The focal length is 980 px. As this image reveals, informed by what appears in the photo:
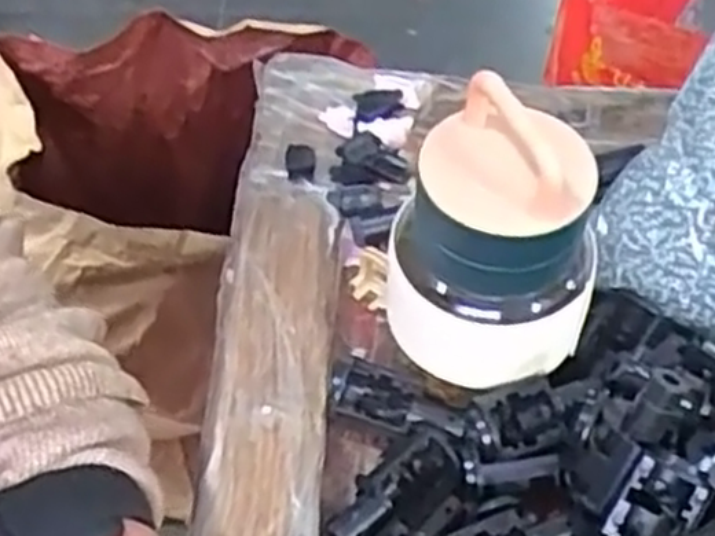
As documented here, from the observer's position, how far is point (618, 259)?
392 mm

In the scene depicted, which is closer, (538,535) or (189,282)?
(538,535)

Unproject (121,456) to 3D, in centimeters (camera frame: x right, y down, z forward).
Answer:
(-7.3, 5.9, 30.7)

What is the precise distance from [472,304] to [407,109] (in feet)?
0.53

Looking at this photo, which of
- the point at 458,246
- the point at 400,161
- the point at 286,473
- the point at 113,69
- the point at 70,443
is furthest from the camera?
the point at 113,69

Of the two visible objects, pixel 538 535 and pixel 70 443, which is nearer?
pixel 70 443

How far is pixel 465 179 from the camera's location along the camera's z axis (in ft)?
1.07

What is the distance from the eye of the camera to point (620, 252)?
1.280 feet

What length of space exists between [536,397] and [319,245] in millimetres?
123

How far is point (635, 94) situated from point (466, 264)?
18.2 centimetres

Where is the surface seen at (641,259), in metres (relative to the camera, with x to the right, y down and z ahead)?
(0.113, -0.004, 0.385)

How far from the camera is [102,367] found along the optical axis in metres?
0.33

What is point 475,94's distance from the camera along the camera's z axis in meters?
0.33

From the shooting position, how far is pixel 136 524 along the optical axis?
30.1 centimetres

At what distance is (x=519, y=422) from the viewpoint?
1.220 feet

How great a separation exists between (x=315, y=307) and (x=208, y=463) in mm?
80

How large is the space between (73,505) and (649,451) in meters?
0.18

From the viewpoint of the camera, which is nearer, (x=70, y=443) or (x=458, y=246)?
(x=70, y=443)

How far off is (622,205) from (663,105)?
0.295 feet

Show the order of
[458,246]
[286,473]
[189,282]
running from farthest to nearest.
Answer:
[189,282] → [286,473] → [458,246]

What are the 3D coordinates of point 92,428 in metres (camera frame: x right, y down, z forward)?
(-0.082, 0.050, 0.307)

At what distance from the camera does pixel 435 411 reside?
0.38 m

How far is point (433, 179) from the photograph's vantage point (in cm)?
32.8
